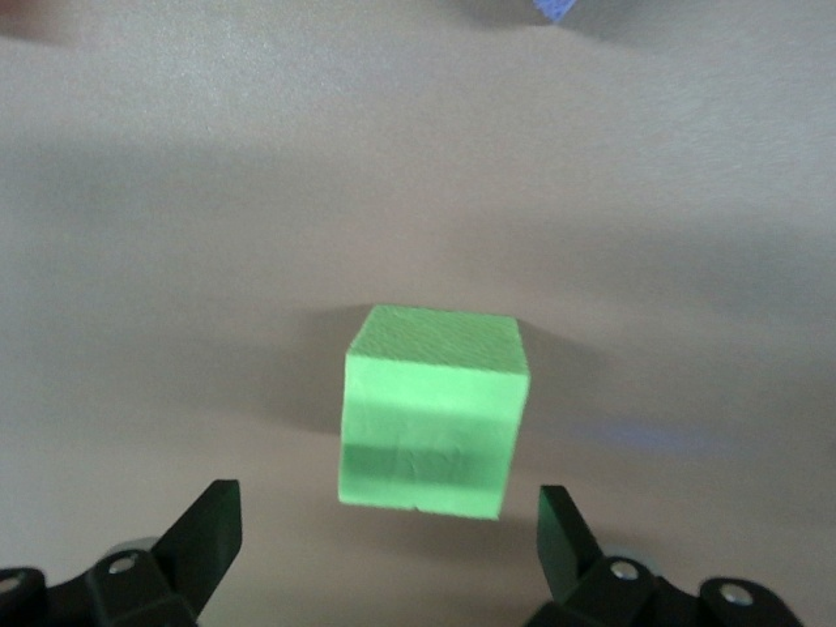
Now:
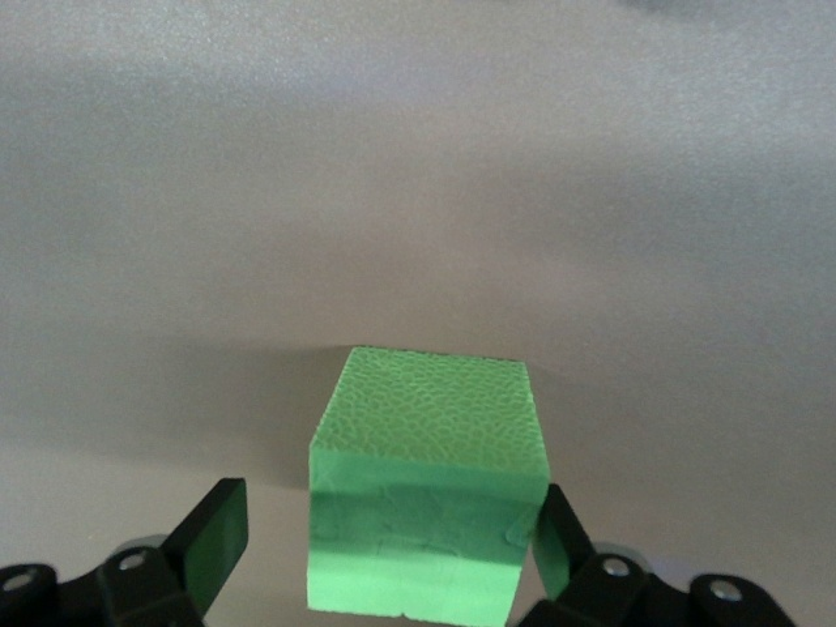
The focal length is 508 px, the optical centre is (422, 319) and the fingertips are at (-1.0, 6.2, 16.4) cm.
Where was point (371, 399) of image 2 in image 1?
[391, 332]
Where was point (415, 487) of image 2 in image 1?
[427, 388]
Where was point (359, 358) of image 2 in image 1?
[381, 310]
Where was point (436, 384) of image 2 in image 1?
[443, 327]
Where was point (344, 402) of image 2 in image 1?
[370, 333]
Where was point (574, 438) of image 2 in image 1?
[557, 383]
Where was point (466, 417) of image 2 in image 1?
[467, 345]
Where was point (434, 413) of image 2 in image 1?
[441, 342]
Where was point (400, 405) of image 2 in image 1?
[414, 337]
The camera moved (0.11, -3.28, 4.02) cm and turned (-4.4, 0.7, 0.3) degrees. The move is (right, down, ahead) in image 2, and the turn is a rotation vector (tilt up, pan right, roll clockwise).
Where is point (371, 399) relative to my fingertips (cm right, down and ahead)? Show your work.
Match in image 1: (391, 332)
Lens distortion: small
With the camera's turn undone = (391, 332) rotated by (4.4, -0.7, -0.3) degrees = (385, 293)
Disparity in y = 293 - 399 = -106 px
Pixels from centre = 293 - 319 = -26 px
Depth = (focal length * move down - pixels from centre * move ahead) / disparity = (508 * (-3.28) - (-26) * 4.02) / (-106) = (-1666.24 - (-104.52)) / (-106) = -1561.72 / (-106) = 14.7 cm
Right of the camera = (x - centre x) * depth / focal length = (371 - 422) * 14.7 / 508 = -1.5 cm
Down from the camera = (y - centre y) * depth / focal length = (399 - 319) * 14.7 / 508 = 2.3 cm
Offset = (right, down, depth) - fingertips = (-1.5, 2.3, 14.7) - (-1.0, 6.2, 16.4) = (-0.5, -3.9, -1.7) cm
Between the fingers? no
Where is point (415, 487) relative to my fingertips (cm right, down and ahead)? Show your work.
Match in image 1: (427, 388)
Lens distortion: small
With the camera's turn undone = (427, 388) rotated by (4.4, -0.7, -0.3) degrees = (421, 349)
Disparity in y = 349 - 487 = -138 px
Pixels from centre = 349 - 319 = 30 px
Depth = (focal length * move down - pixels from centre * move ahead) / disparity = (508 * (-3.28) - 30 * 4.02) / (-138) = (-1666.24 - 120.6) / (-138) = -1786.84 / (-138) = 12.9 cm
Right of the camera = (x - centre x) * depth / focal length = (415 - 422) * 12.9 / 508 = -0.2 cm
Down from the camera = (y - centre y) * depth / focal length = (487 - 319) * 12.9 / 508 = 4.3 cm
Offset = (right, down, depth) - fingertips = (-0.2, 4.3, 12.9) - (-1.0, 6.2, 16.4) = (0.8, -1.9, -3.5) cm
Between the fingers? no
